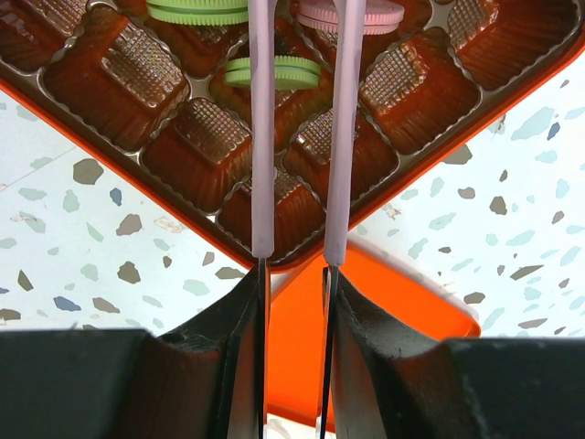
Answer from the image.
Prompt: Which is closer: the pink cookie at pixel (384, 14), the spot at (493, 20)?
A) the pink cookie at pixel (384, 14)
B) the spot at (493, 20)
Response: A

Prompt: How far does the spot at (470, 283) lie from the point of view of this shot?
A) 2.5 in
B) 5.4 in
C) 11.6 in
D) 25.2 in
Response: C

Prompt: Which is more close to camera, the spot at (313, 238) or the spot at (539, 206)?
A) the spot at (539, 206)
B) the spot at (313, 238)
Response: B

Prompt: Depth reading at the spot at (481, 259)?
A) 11.1 in
B) 19.1 in
Response: A

Prompt: Find the difference in distance from the camera, the spot at (473, 222) versus the spot at (219, 323).
A) 4.2 in
B) 19.5 in
C) 7.0 in
D) 11.6 in
Response: C

